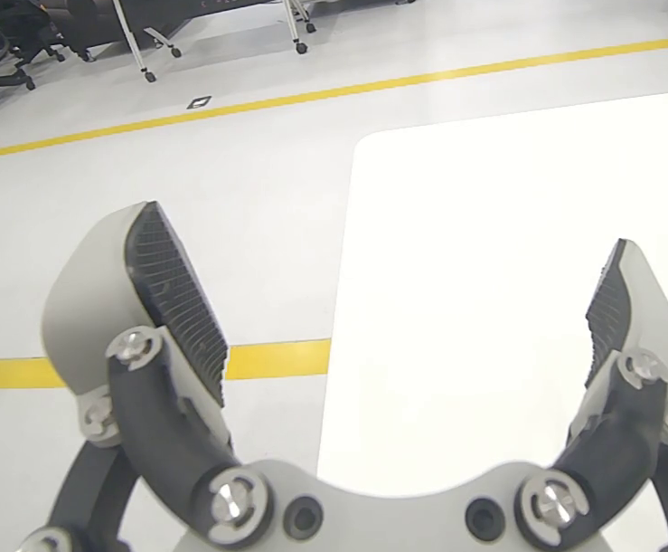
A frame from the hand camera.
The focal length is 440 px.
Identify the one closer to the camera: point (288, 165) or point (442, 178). Point (442, 178) sits closer.
